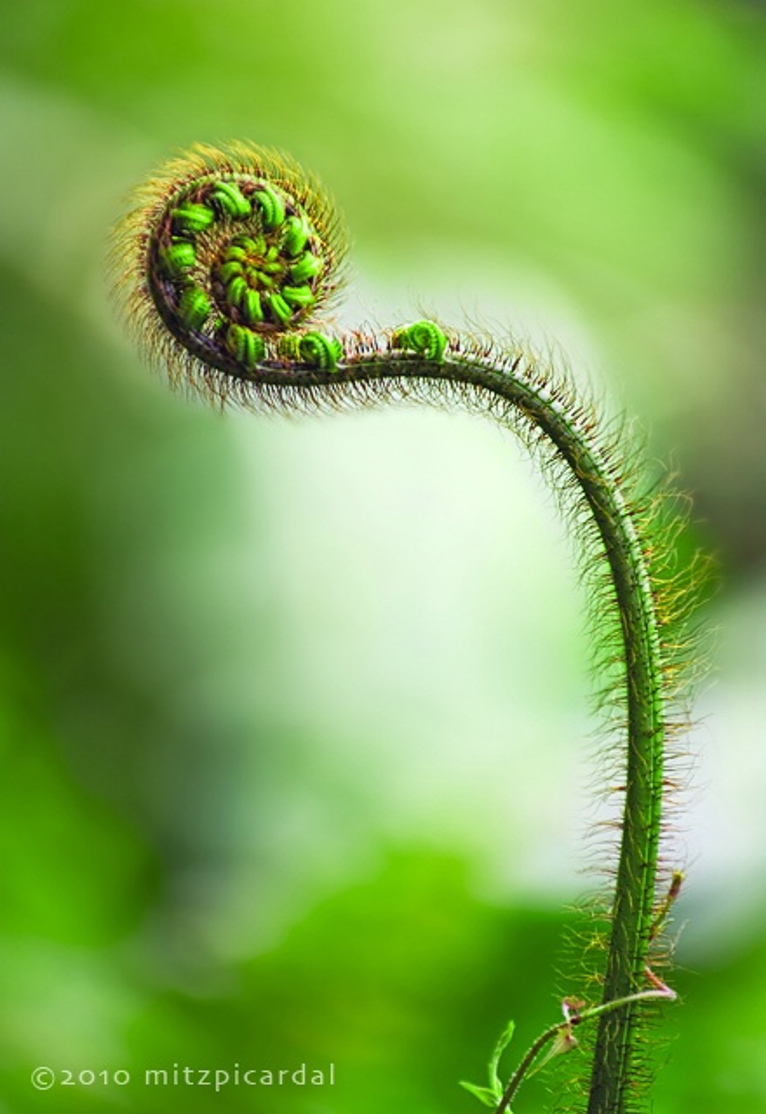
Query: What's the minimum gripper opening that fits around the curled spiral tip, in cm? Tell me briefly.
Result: Around 3.0 cm, I'd say.
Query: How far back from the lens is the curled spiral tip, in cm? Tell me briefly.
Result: The depth is 25.1 cm.
